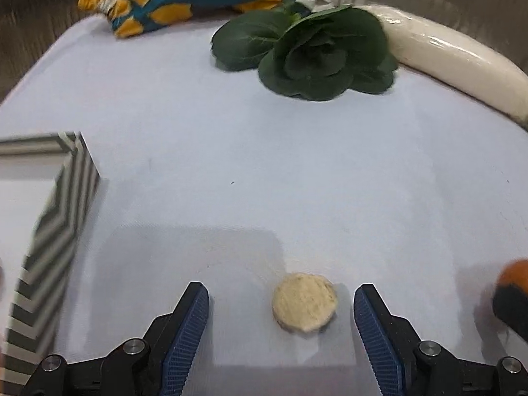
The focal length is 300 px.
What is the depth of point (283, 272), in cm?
13.9
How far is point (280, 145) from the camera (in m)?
0.185
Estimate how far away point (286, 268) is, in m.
0.141
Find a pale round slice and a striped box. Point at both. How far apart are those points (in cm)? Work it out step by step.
Pale round slice: pixel (303, 303), depth ≈ 11.5 cm
Striped box: pixel (55, 222), depth ≈ 10.8 cm
Gap across the image ≈ 11.6 cm
Depth gap = 11.5 - 10.8 = 0.7 cm
Distance = √(gap across the image² + depth gap²) = √(11.6² + 0.7²) = 11.6 cm
